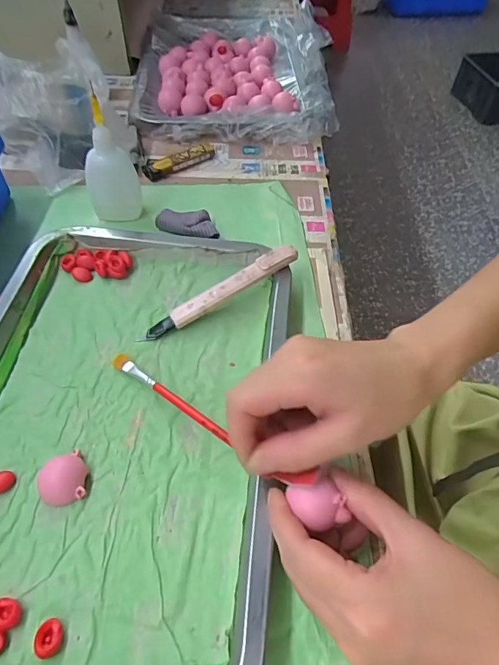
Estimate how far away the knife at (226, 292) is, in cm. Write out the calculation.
Edges: (145, 337), (294, 248)
Physical size parallel to the image plane ≈ 13.4 cm
Size in the image = √((294 - 145)² + (337 - 248)²) = 174 px
Focal length ≈ 430 px
Depth = focal length · physical size / size in the image = 430 · 13.4 / 174 = 33.1 cm
